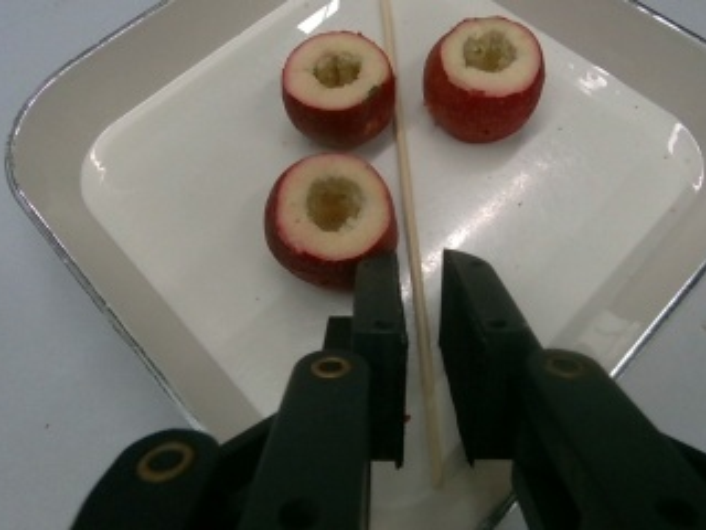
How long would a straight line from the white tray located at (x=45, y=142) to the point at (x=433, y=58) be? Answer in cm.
Roughly 10.3 cm in a straight line.

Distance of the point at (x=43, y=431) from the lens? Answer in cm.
It's 11.3 cm away.

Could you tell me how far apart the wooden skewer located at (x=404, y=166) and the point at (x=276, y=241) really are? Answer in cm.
approx 4.5 cm

